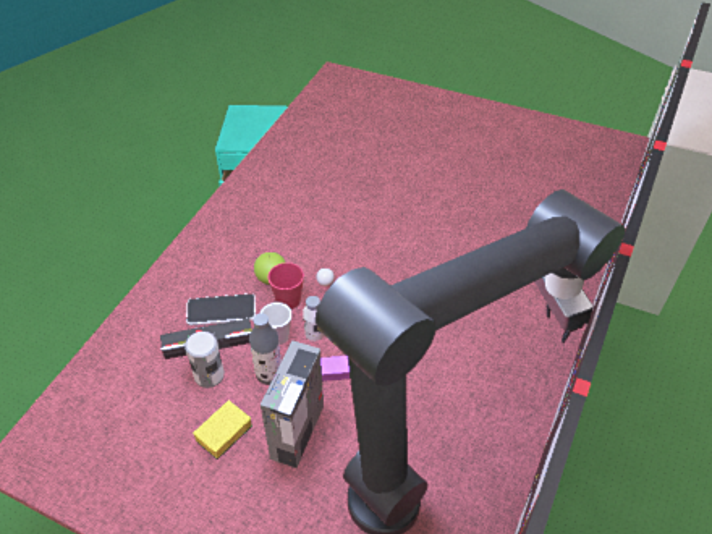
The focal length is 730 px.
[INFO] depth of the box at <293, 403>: 4.2 feet
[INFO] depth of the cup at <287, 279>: 5.6 feet
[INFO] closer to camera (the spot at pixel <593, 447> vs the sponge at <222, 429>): the sponge at <222, 429>
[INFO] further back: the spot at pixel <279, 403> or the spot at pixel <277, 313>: the spot at pixel <277, 313>
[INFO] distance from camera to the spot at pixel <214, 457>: 4.7 feet
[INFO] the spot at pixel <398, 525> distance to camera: 4.3 feet
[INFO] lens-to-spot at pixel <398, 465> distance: 3.8 feet
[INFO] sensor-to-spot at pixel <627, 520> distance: 7.2 feet
